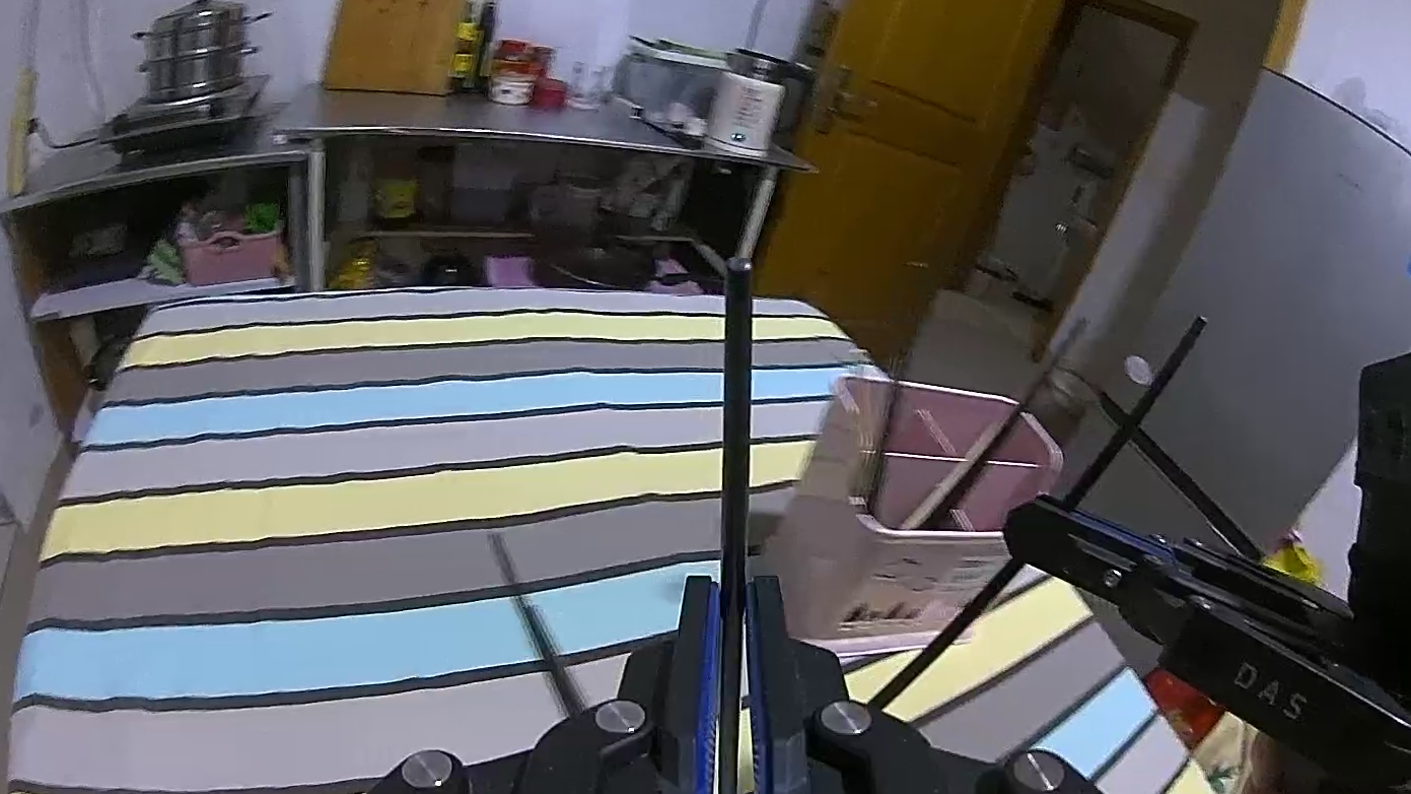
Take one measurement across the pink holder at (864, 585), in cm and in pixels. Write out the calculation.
Actual size ≈ 18.3 cm
Opposite edges: (849, 655), (964, 391)
Apparent size = √((964 − 849)² + (655 − 391)²) = 288 px
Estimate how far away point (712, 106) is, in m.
1.297
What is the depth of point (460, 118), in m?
1.048
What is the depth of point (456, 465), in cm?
39.2
